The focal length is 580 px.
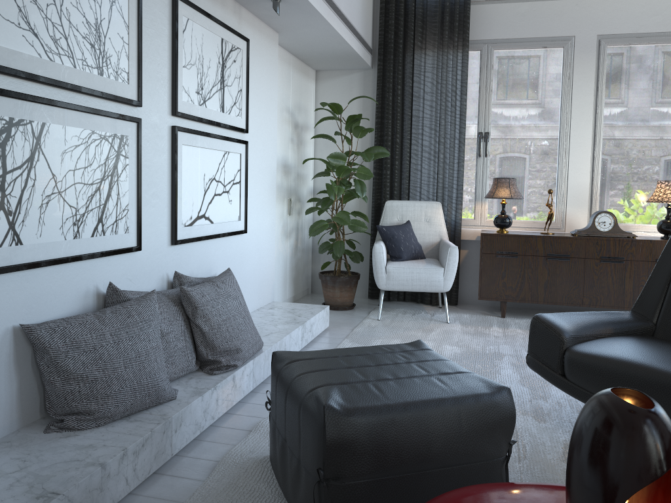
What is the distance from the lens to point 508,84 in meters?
4.52

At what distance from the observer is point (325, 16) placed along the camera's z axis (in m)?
3.38

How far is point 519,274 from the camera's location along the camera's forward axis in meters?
4.08

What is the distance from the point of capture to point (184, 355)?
2.24m

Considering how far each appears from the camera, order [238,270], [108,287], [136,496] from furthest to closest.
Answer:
[238,270] > [108,287] > [136,496]

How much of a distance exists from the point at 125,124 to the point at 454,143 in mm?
2907

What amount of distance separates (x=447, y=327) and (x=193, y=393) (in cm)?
214

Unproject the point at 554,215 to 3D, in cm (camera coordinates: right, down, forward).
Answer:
(169, -10, 449)

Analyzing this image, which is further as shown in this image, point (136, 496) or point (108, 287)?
point (108, 287)

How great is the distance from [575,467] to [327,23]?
10.2 ft

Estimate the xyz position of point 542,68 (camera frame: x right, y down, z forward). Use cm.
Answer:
(158, -122, 445)

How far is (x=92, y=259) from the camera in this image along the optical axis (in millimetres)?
2055

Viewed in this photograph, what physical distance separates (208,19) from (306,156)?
2.03 meters

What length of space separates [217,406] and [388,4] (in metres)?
3.54

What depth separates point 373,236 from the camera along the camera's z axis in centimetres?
472

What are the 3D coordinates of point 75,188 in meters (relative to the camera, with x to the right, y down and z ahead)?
(-0.87, -0.13, 1.93)

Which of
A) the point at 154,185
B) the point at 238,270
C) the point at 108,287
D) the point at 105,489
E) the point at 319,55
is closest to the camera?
the point at 105,489

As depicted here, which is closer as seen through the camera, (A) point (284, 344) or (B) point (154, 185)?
(B) point (154, 185)

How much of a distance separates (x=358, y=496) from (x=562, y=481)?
0.77 meters

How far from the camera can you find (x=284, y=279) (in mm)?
4341

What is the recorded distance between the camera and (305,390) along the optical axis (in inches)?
61.2

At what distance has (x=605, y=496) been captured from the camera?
786 mm

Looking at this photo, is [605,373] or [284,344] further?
[284,344]
